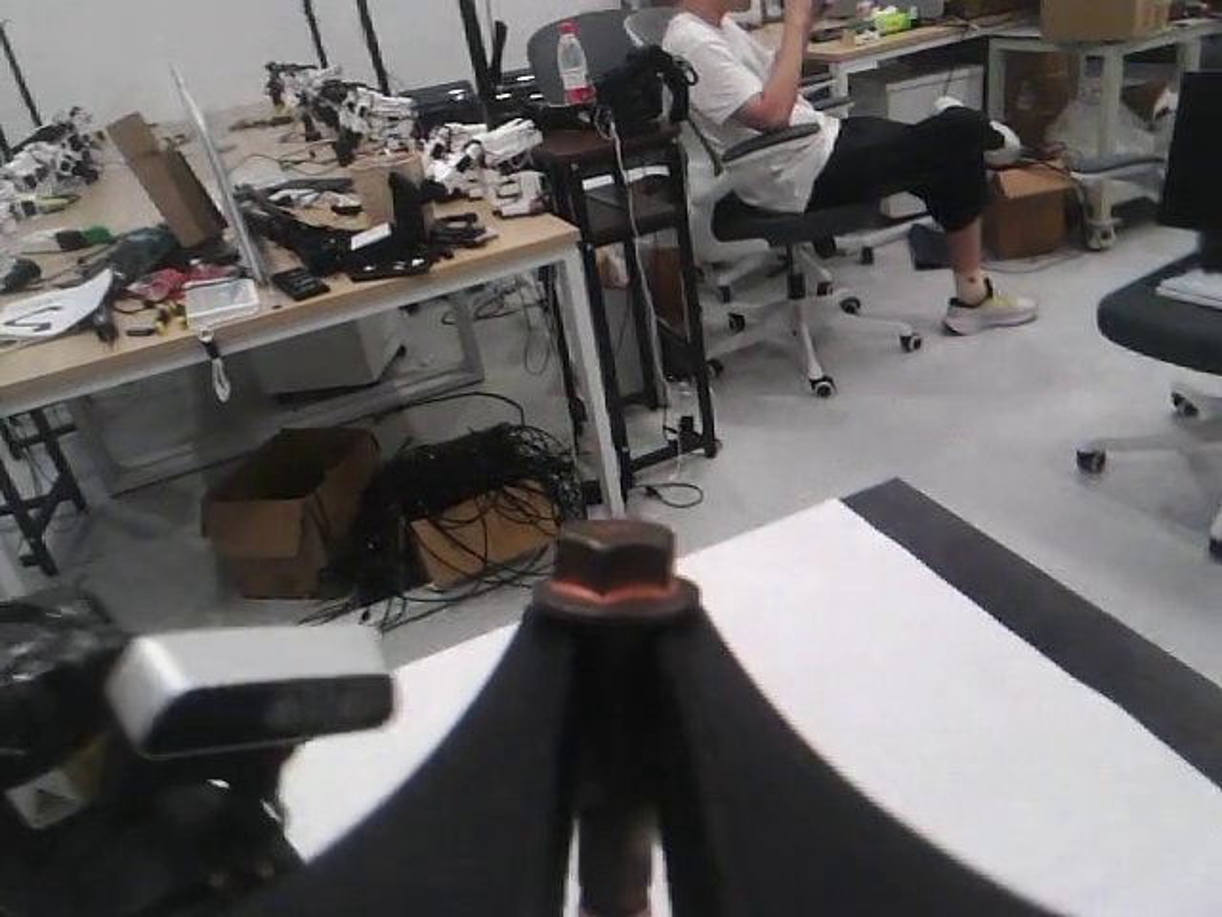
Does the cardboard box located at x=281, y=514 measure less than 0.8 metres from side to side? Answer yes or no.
yes
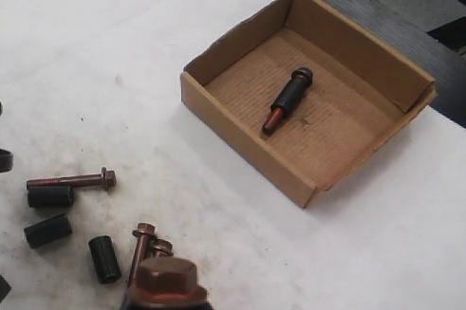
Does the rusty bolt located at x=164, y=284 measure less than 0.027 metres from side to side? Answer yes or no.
yes
